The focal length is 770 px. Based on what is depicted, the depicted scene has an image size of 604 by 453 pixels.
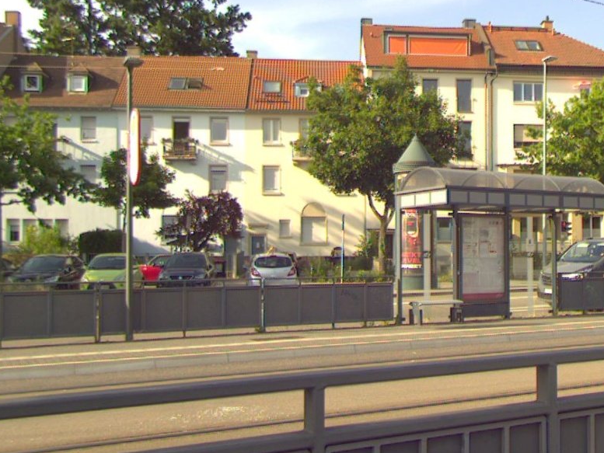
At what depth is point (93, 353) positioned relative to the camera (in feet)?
33.8

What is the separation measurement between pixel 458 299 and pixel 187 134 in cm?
3447

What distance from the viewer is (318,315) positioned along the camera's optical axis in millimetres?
14717

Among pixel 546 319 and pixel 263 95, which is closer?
pixel 546 319

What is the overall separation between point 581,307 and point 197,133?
35.0 meters

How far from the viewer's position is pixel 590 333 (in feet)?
42.9

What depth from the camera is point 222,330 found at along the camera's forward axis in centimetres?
1319

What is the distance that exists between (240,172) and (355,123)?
46.2 feet

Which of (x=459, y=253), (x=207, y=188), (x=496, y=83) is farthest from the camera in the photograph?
(x=496, y=83)

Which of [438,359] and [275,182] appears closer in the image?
[438,359]

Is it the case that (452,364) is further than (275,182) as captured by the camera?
No

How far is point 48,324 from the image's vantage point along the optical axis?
12.8m

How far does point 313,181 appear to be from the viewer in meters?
48.8

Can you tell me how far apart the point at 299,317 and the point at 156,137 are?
36.3m

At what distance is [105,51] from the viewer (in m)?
53.6

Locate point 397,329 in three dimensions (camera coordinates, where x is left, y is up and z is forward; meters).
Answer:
(-1.58, -1.63, 12.40)

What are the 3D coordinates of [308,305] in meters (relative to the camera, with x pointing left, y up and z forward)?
(-0.17, -1.46, 14.69)

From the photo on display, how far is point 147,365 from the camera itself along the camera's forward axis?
33.8ft

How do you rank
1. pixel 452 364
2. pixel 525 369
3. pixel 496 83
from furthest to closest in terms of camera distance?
pixel 496 83 > pixel 452 364 > pixel 525 369

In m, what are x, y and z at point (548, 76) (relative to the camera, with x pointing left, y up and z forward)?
(-16.14, 9.48, 48.66)

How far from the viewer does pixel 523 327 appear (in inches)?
516

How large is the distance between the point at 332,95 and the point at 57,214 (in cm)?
2007

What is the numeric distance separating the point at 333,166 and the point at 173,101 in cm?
1454
